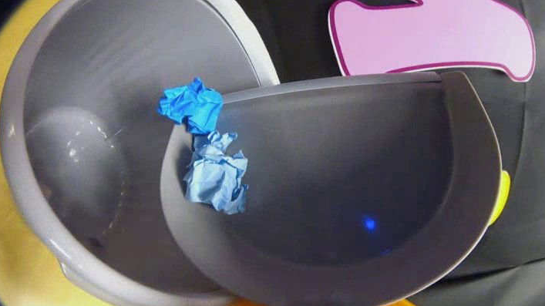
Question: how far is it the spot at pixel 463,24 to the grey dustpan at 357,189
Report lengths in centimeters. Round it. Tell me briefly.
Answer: About 30 centimetres.

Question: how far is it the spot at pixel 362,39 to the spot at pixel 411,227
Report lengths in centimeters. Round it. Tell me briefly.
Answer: About 29 centimetres.

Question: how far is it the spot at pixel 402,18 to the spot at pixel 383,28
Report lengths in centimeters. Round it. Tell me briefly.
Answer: About 3 centimetres.

